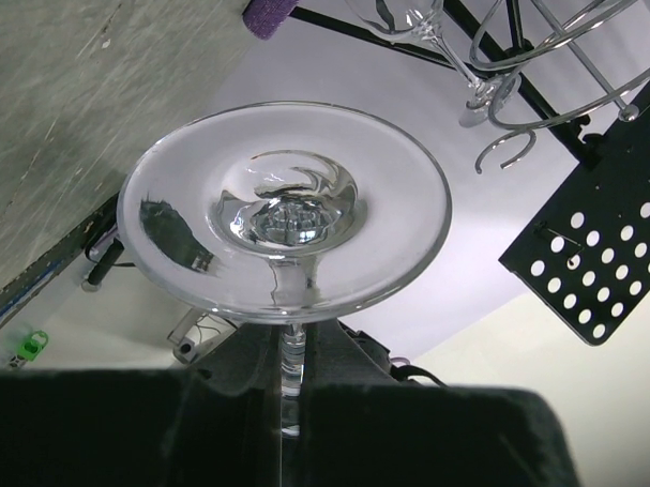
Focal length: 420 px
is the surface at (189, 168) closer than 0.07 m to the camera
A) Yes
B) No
B
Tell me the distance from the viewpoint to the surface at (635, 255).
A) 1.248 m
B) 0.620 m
B
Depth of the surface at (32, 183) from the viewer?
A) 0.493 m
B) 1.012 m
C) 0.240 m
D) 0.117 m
C
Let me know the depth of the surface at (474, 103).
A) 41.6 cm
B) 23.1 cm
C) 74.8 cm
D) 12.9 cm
A
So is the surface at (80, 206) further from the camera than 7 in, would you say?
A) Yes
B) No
A
